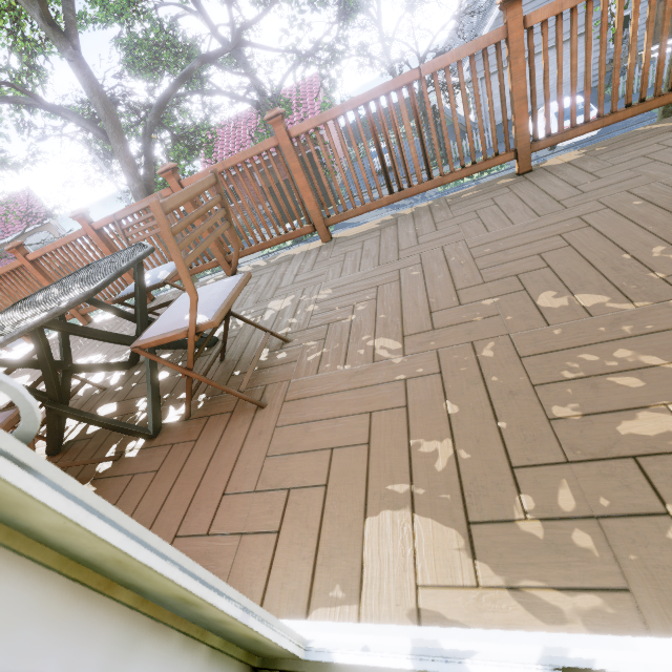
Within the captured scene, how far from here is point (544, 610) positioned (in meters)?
0.70

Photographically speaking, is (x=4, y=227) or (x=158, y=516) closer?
(x=158, y=516)

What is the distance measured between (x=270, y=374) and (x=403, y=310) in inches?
30.8

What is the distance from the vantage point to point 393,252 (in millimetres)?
2402

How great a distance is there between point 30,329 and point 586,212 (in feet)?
8.90

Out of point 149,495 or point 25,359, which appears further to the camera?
point 25,359

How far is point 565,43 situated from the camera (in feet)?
53.9

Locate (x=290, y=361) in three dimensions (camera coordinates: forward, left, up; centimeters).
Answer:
(180, 25, -14)

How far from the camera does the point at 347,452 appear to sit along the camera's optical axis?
1.20 metres

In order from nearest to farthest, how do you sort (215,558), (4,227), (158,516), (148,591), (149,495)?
1. (148,591)
2. (215,558)
3. (158,516)
4. (149,495)
5. (4,227)

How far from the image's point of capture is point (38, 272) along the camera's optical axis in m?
3.80

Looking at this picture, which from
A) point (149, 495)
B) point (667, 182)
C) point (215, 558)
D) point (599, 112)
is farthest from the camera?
point (599, 112)

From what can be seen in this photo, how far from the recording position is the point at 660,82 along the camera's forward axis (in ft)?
7.32

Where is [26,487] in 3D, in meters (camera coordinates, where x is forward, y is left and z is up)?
(0.35, 0.32, -0.16)

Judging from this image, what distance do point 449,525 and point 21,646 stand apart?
85cm

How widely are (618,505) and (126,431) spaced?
1.96 meters

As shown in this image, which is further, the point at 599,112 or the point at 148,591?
the point at 599,112

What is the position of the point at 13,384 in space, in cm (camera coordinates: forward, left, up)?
(36, 35, -5)

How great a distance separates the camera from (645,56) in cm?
217

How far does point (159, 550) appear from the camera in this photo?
0.47m

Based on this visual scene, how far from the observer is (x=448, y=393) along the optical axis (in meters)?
1.24

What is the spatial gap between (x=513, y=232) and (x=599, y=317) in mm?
909

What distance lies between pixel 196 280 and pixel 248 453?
10298 mm
